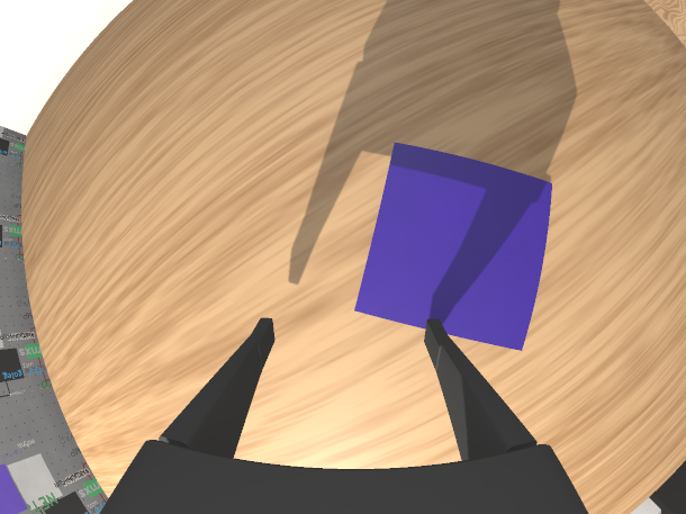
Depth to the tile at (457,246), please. Around 16.6 cm
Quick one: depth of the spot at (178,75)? Around 23.0 cm
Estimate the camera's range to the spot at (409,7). Around 18.8 cm
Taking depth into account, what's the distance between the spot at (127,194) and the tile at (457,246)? Around 28.7 cm
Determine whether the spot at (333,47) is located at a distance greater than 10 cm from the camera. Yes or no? Yes
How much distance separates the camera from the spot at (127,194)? Around 22.9 cm
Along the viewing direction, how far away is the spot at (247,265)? Around 19.6 cm
